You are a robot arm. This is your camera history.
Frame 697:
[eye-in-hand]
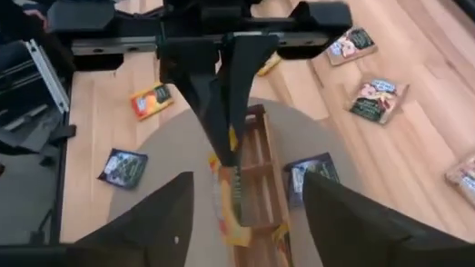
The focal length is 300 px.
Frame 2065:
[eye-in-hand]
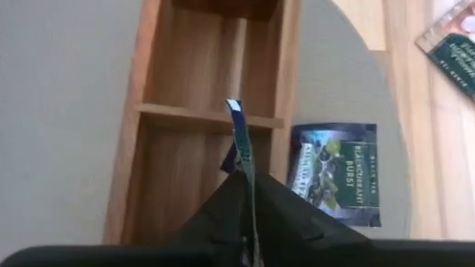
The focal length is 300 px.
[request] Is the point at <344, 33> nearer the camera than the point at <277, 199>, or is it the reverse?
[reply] point at <277, 199>
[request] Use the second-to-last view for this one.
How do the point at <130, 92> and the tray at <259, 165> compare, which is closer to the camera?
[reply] tray at <259, 165>
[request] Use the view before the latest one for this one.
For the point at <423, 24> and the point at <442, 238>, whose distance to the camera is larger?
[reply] point at <423, 24>
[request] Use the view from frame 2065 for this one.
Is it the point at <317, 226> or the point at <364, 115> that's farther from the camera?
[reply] point at <364, 115>
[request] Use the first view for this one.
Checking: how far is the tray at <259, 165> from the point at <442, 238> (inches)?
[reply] 12.7
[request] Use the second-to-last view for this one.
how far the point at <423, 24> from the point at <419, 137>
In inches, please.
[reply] 8.0
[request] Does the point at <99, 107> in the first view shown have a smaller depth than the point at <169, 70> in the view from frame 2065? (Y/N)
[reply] N
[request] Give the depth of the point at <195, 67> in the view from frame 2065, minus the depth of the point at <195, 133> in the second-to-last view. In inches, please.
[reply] -12.1
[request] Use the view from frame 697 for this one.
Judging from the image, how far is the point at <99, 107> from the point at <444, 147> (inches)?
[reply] 22.8
